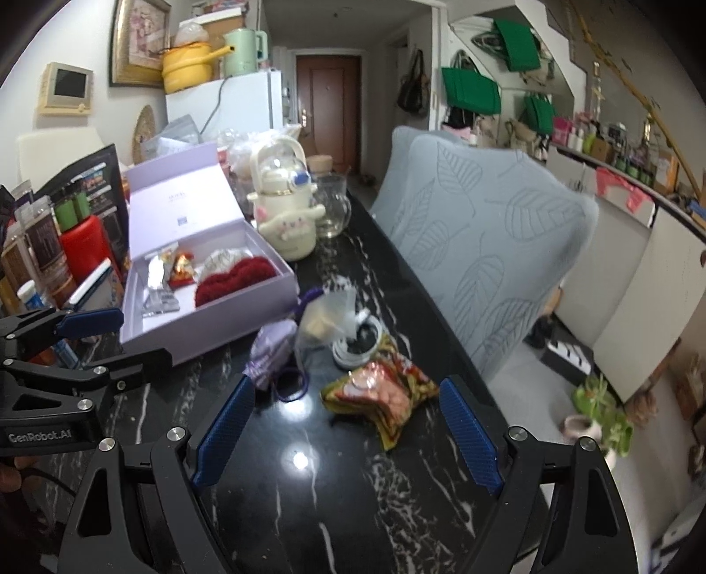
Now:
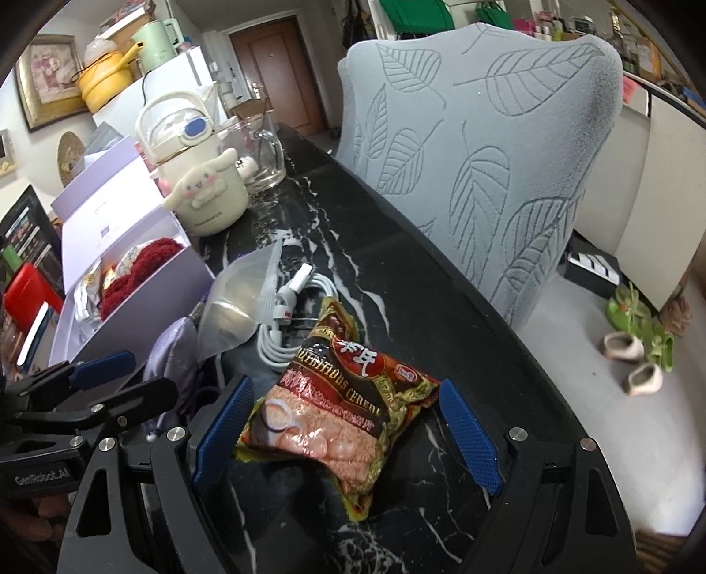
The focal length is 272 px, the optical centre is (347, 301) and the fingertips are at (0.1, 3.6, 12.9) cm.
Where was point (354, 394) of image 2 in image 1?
[399, 380]
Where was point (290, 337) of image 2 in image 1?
[351, 349]
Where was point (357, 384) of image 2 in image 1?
[401, 376]
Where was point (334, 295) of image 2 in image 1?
[382, 332]
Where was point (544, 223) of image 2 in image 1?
[515, 315]
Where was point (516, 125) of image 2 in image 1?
[515, 247]
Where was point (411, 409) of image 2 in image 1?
[422, 396]
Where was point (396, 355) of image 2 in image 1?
[419, 367]
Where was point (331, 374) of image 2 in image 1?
[392, 367]
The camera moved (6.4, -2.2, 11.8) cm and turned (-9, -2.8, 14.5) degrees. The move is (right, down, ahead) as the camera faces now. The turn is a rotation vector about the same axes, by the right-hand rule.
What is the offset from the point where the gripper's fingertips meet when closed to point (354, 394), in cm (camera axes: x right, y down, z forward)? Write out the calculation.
Same point in image 1: (399, 380)
Lens distortion: small
Corrected for the turn = (399, 380) rotated by (9, 2.8, -14.5) degrees = (424, 320)
Parallax in y = 320 - 394 = -74 px
Pixels from centre = 320 - 301 = 19 px
Depth = (focal length * move down - pixels from centre * move ahead) / parallax = (272 * (-2.2) - 19 * 11.8) / (-74) = (-598.4 - 224.2) / (-74) = -822.6 / (-74) = 11.1 cm
Right of the camera: about 0.3 cm
Down from the camera: about 4.0 cm
From the fingertips = (right, down, depth) - fingertips = (0.3, 4.0, 11.1) - (0.1, 3.6, 12.9) = (0.2, 0.4, -1.8) cm
Is that point where the fingertips would close? yes
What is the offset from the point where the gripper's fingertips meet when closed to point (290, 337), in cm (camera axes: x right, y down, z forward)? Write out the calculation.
Same point in image 1: (351, 349)
Lens distortion: small
Corrected for the turn = (351, 349) rotated by (9, 2.8, -14.5) degrees = (370, 302)
Parallax in x = 370 - 290 = 80 px
Pixels from centre = 370 - 347 = 23 px
Depth = (focal length * move right - pixels from centre * move ahead) / parallax = (272 * 6.4 - 23 * 11.8) / 80 = (1740.8 - 271.4) / 80 = 1469.4 / 80 = 18.4 cm
Right of the camera = (x - centre x) * depth / focal length = (290 - 347) * 18.4 / 272 = -3.9 cm
Down from the camera = (y - centre y) * depth / focal length = (337 - 301) * 18.4 / 272 = 2.4 cm
From the fingertips = (right, down, depth) - fingertips = (-3.9, 2.4, 18.4) - (0.1, 3.6, 12.9) = (-4.0, -1.2, 5.5) cm
Is that point where the fingertips would close? no
